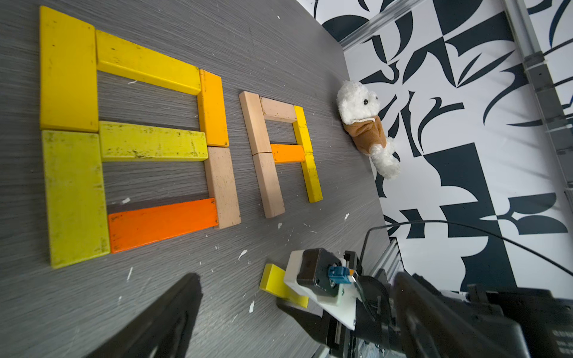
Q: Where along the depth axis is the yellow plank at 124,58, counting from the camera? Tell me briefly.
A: Somewhere near 0.185 meters.
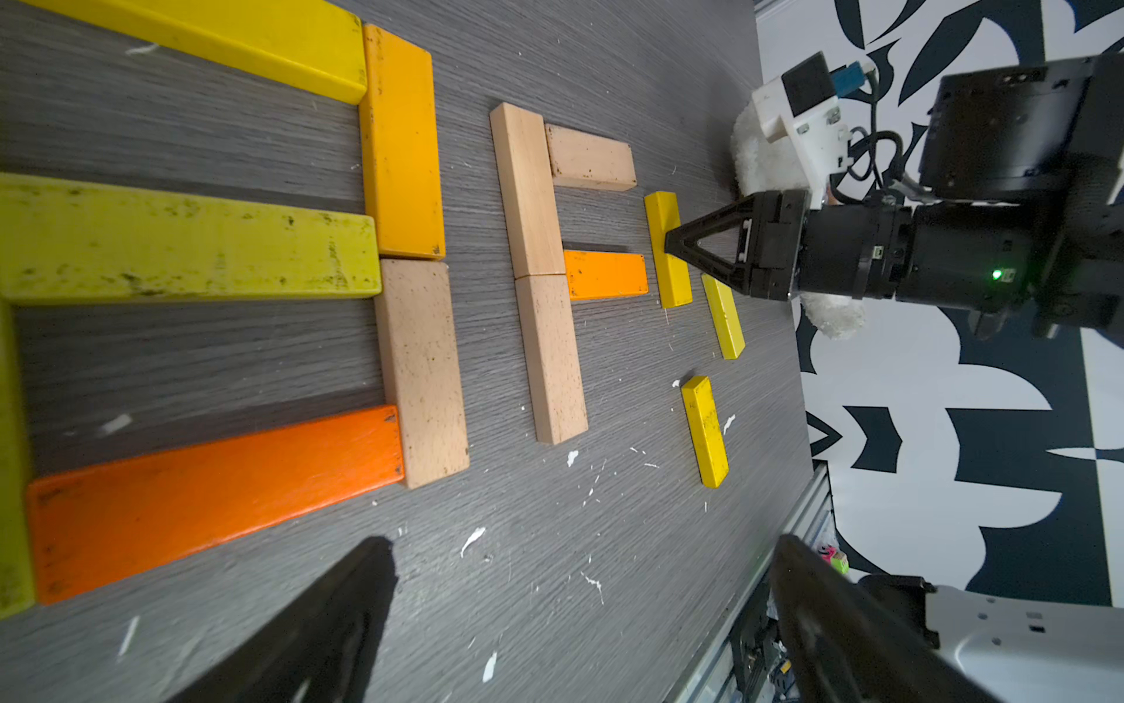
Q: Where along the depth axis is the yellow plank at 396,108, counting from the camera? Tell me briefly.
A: Somewhere near 0.169 meters.
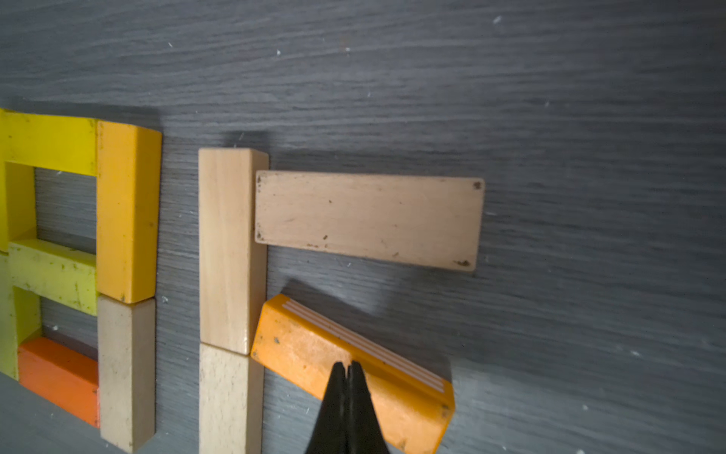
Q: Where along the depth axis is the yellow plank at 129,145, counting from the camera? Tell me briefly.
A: Somewhere near 0.130 meters.
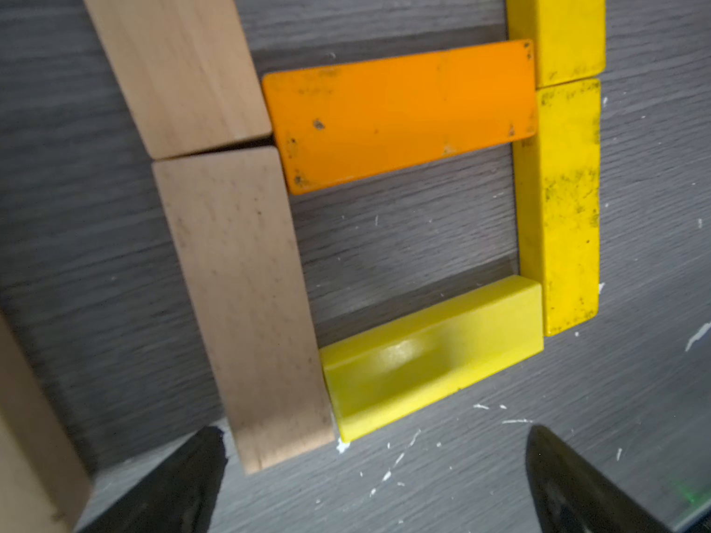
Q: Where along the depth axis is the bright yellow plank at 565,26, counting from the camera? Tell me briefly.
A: Somewhere near 0.103 meters.
